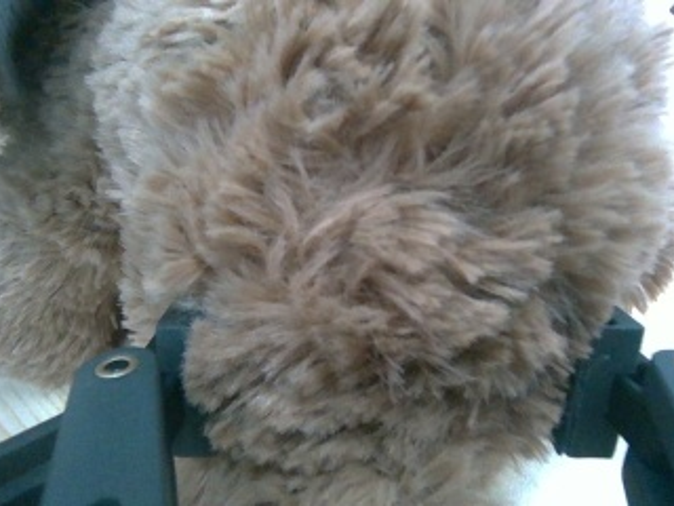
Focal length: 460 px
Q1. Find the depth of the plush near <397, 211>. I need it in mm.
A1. Around 66 millimetres

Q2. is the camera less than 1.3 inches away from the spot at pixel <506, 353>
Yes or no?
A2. No

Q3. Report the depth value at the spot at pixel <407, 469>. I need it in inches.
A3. Around 2.9 inches

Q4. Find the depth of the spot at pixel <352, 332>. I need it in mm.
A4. Around 67 millimetres

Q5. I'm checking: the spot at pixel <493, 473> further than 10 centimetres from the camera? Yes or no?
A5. No

